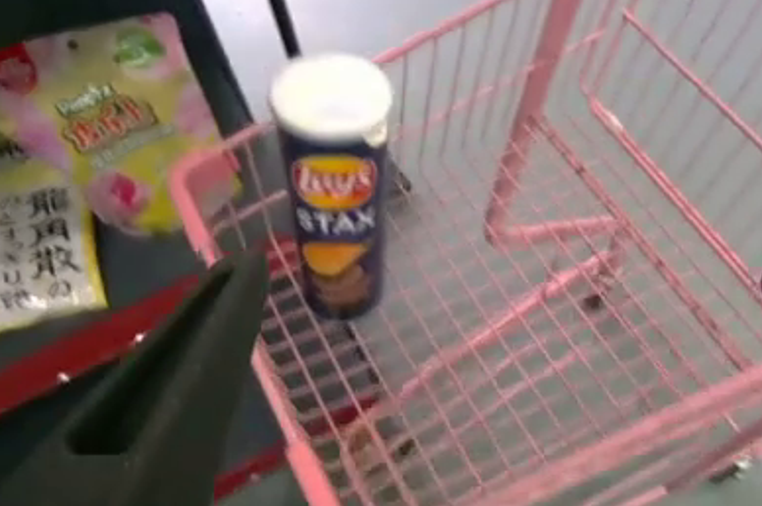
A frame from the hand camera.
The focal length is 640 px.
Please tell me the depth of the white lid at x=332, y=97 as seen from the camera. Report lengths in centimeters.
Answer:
I'd estimate 34.7 centimeters.
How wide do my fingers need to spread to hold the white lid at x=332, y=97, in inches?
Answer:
2.6 inches, roughly.
